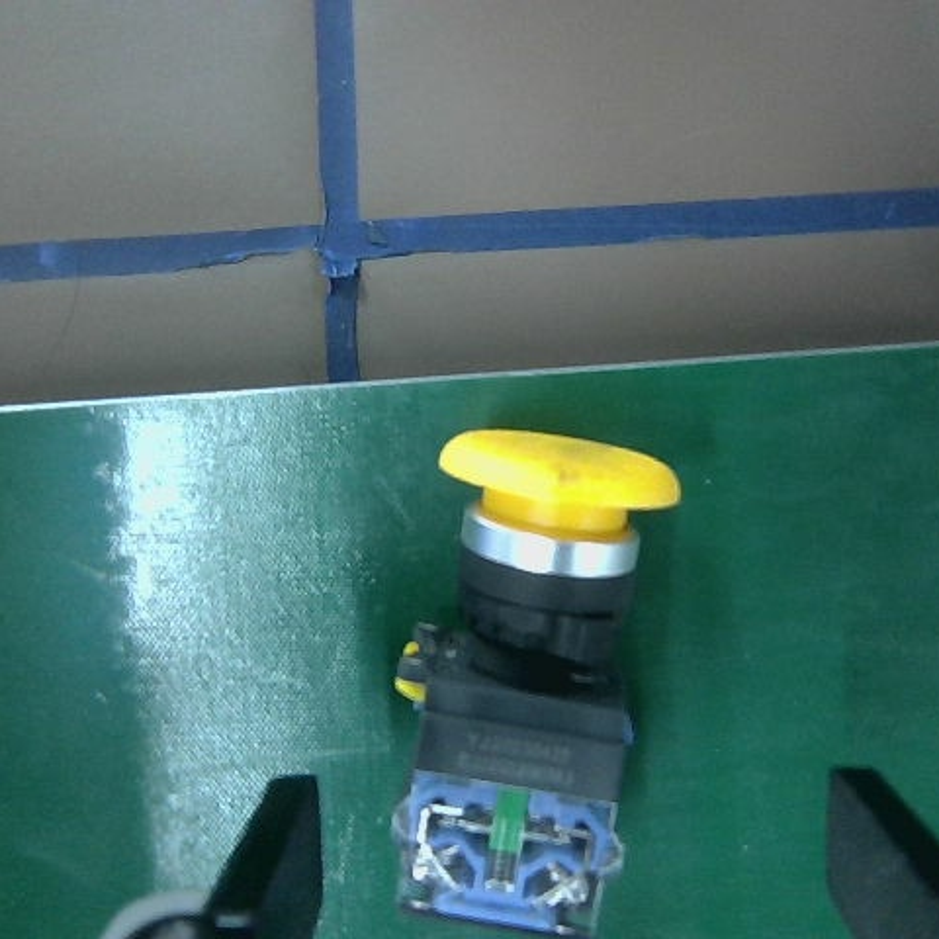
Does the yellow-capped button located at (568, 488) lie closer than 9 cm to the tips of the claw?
Yes.
